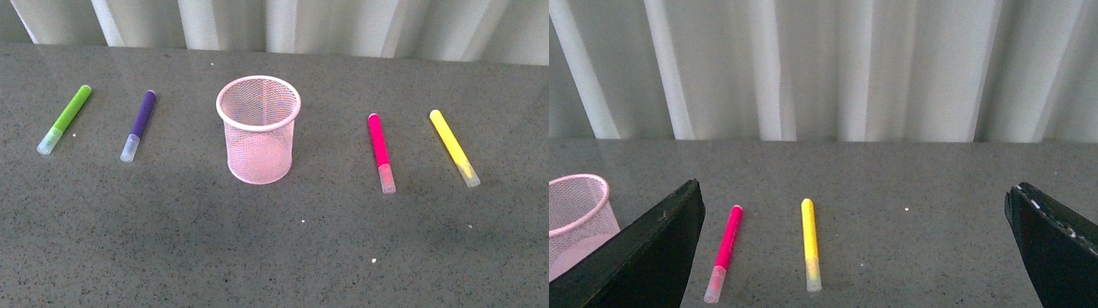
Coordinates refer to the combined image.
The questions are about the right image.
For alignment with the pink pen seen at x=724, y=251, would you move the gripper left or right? left
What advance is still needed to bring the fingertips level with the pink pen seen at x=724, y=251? 0.21 meters
